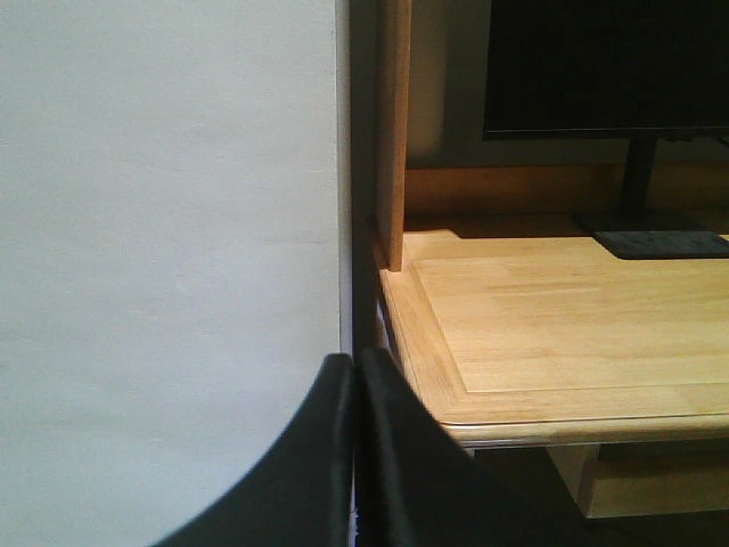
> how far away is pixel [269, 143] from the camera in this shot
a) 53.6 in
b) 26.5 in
b
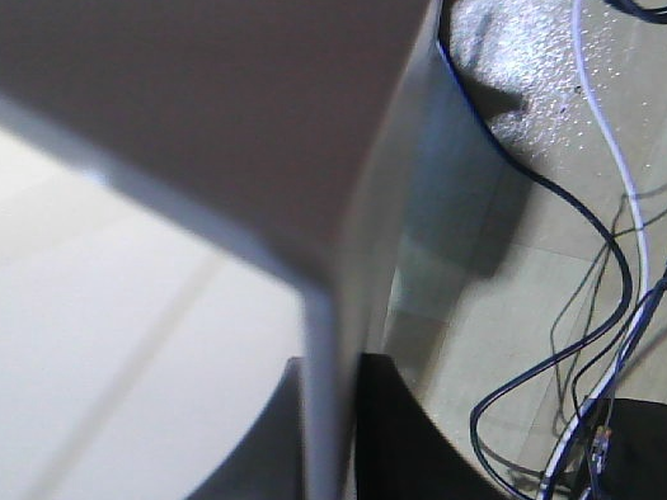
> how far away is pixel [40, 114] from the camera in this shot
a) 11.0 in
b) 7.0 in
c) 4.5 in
b
